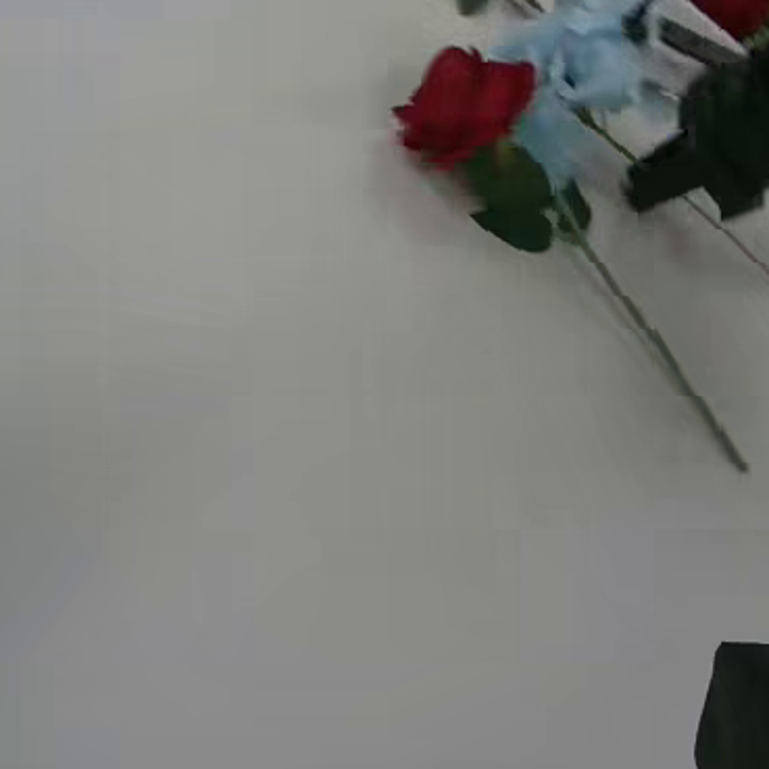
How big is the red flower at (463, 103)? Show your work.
Real span ≈ 7.8 cm
Edge pixels: (424, 155), (495, 63)
Span in the image = √((495 - 424)² + (155 - 63)²) = 116 px
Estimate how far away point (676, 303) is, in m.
0.56
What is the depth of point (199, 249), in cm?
43.2
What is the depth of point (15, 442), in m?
0.34
